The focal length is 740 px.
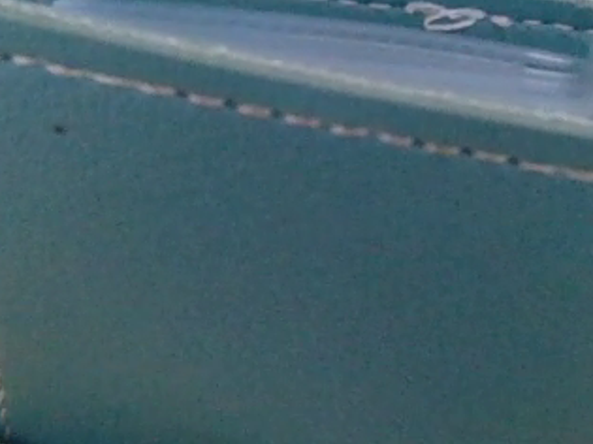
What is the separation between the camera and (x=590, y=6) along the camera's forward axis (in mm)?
69

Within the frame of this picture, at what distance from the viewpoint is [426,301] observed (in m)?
0.051

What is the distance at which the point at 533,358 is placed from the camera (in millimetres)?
52

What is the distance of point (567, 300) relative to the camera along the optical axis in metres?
0.049

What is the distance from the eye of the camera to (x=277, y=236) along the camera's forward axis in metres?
0.050

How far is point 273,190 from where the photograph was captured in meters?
0.048

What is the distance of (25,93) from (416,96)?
0.082ft

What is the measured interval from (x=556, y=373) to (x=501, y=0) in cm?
3.5

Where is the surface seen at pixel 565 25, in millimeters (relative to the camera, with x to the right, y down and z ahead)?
(26, -19, 69)

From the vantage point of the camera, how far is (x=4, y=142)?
0.049m

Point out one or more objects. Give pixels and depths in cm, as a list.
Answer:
- teal card holder (379, 320): 5.2 cm

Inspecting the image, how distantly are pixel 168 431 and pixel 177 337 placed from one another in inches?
0.42

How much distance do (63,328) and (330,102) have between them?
0.029 metres

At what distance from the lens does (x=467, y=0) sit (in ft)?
0.222

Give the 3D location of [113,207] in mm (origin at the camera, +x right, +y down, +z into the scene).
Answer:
(-13, -1, 51)
